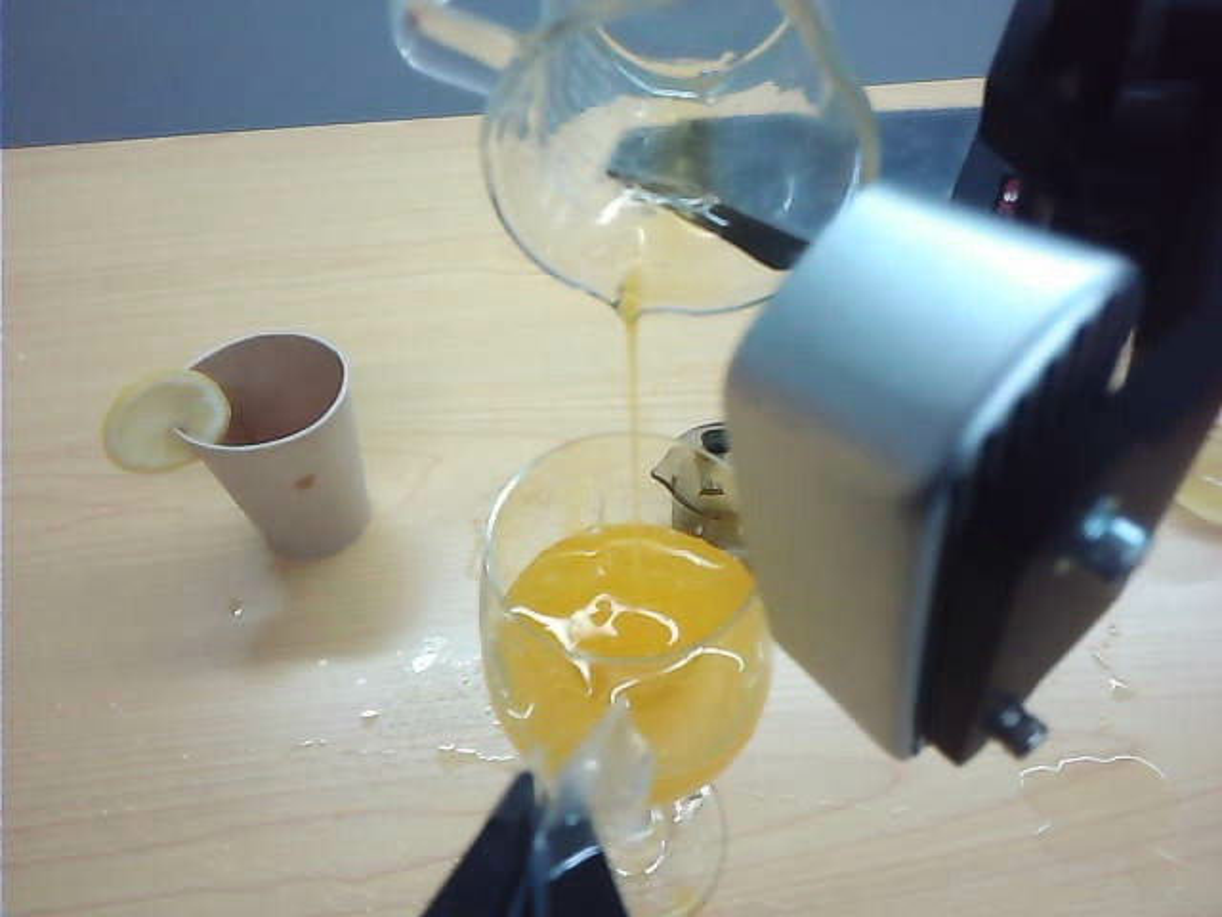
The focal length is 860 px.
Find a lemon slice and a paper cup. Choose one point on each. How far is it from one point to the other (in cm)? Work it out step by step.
Lemon slice: pixel (167, 402), depth ≈ 35.8 cm
Paper cup: pixel (287, 459), depth ≈ 37.0 cm
Offset in the image plane ≈ 5.0 cm
Depth offset = 37.0 − 35.8 = 1.2 cm
Distance = √(offset in the image plane² + depth offset²) = √(5.0² + 1.2²) = 5.1 cm
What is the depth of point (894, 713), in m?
0.102
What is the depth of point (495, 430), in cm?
49.0
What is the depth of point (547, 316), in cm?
55.6
